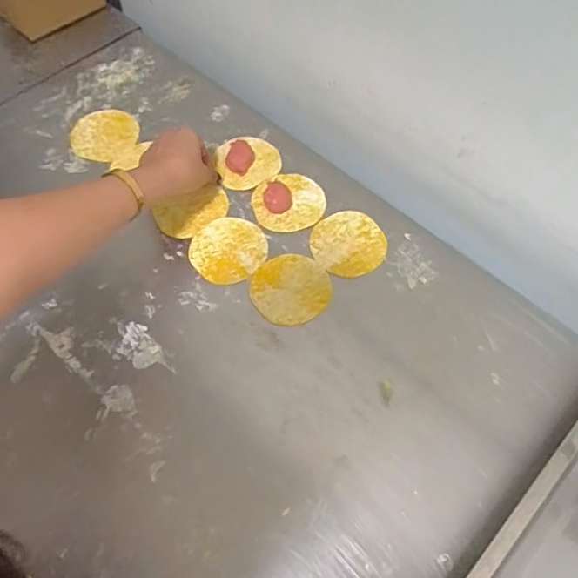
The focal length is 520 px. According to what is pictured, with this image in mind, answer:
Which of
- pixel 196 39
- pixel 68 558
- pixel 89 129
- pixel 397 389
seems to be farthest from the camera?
pixel 196 39

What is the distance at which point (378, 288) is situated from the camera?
21.80 inches

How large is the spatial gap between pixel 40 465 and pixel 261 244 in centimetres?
30.4

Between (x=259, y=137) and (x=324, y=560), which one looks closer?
(x=324, y=560)

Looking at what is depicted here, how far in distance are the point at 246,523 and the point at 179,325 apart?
0.655 ft

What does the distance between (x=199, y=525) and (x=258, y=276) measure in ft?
0.815

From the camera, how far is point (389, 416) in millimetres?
490

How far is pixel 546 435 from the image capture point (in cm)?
48.7

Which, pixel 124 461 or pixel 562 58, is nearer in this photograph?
pixel 124 461

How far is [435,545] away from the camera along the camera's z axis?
0.437m

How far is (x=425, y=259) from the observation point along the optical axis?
0.572 m

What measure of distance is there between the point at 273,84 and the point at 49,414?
0.789 m

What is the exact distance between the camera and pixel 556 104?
0.529 meters

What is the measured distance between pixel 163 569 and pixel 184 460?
86mm

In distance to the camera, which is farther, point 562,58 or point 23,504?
point 562,58

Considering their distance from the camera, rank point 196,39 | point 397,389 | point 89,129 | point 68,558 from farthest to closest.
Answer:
point 196,39 → point 89,129 → point 397,389 → point 68,558

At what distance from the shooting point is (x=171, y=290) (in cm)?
54.4

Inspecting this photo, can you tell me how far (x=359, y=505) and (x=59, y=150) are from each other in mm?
526

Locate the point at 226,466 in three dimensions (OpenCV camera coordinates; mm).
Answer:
(-55, 158, 462)

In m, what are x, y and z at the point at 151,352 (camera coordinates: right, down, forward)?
(-0.137, 0.063, 0.513)

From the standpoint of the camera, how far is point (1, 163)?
0.627 m

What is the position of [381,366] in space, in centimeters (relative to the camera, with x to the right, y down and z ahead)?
(9.1, 7.7, 51.1)

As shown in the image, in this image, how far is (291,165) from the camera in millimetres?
629
